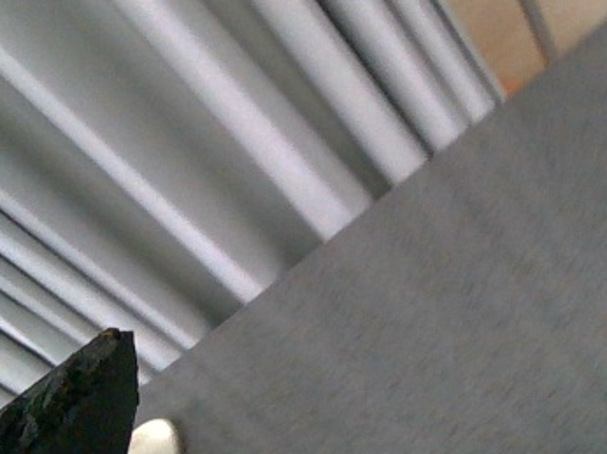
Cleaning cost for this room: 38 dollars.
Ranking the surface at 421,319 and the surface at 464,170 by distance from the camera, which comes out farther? The surface at 464,170.
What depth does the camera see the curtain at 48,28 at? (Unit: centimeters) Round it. 51 cm.
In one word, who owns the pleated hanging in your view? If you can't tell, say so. Unknown
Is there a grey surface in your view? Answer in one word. Yes
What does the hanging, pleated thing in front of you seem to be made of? Fabric
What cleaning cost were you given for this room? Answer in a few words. 38 dollars
